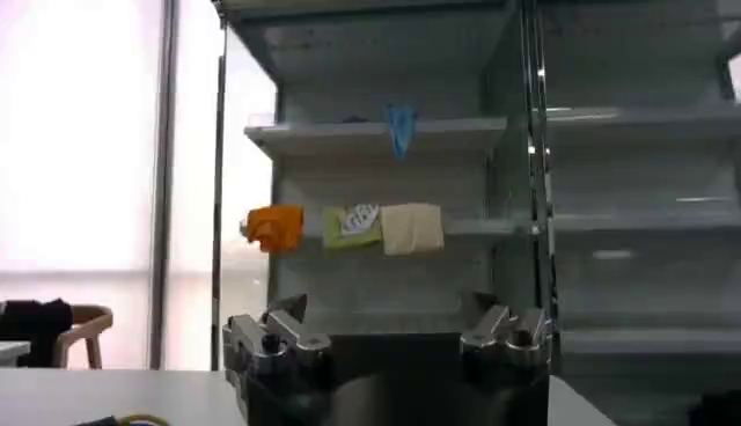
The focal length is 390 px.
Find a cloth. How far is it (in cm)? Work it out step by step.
Pixel: (410, 221)
Opposite edges: (382, 231), (441, 225)
Size in pixels = √((441 - 382)² + (231 - 225)²) = 59 px
True size ≈ 18.5 cm
Distance = focal length × true size / size in pixels = 390 × 18.5 / 59 = 122.3 cm
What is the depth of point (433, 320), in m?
1.436
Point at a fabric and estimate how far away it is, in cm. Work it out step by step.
Pixel: (351, 229)
Opposite edges: (323, 228), (380, 224)
Size in pixels = √((380 - 323)² + (228 - 224)²) = 57 px
True size ≈ 18.2 cm
Distance = focal length × true size / size in pixels = 390 × 18.2 / 57 = 124.5 cm
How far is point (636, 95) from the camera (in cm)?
130.6
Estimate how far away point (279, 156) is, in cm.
154.4
